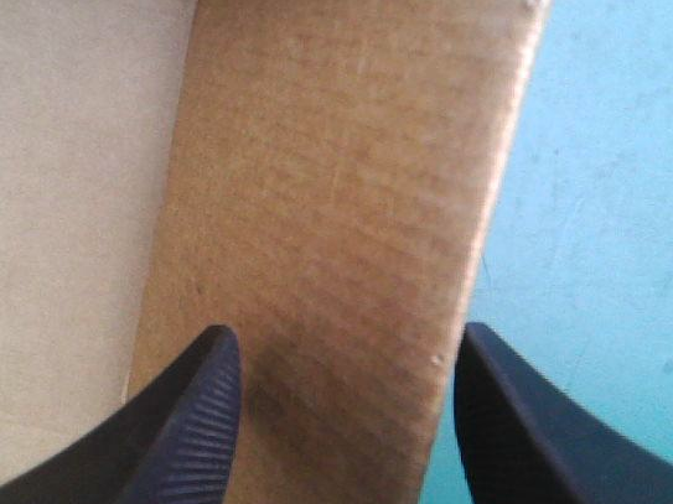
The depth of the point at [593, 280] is 0.209 m.
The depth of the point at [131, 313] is 0.200 m.
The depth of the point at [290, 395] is 0.120 m.
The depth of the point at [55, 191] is 0.188 m.
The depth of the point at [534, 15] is 0.077 m.
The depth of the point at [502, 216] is 0.202 m.
